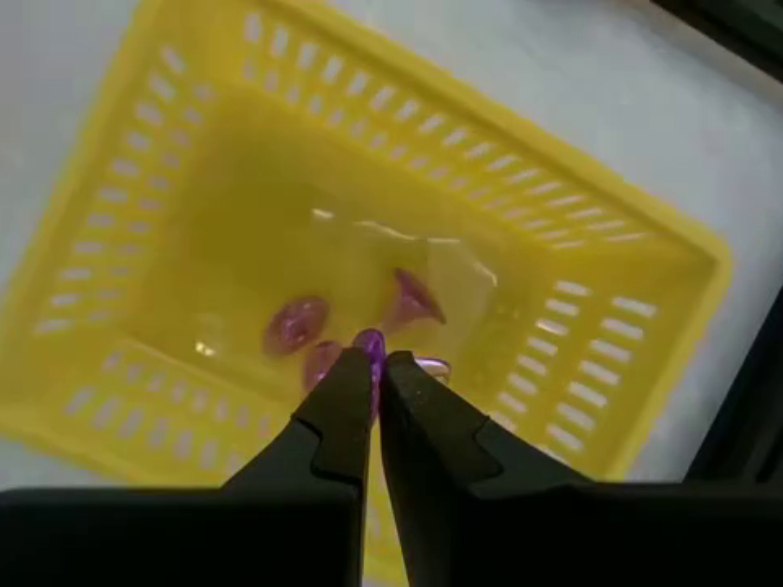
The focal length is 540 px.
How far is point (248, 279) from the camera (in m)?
0.17
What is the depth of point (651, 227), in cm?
13.4
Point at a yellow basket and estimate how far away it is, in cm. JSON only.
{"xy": [294, 163], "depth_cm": 16.9}
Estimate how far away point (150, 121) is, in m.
0.13
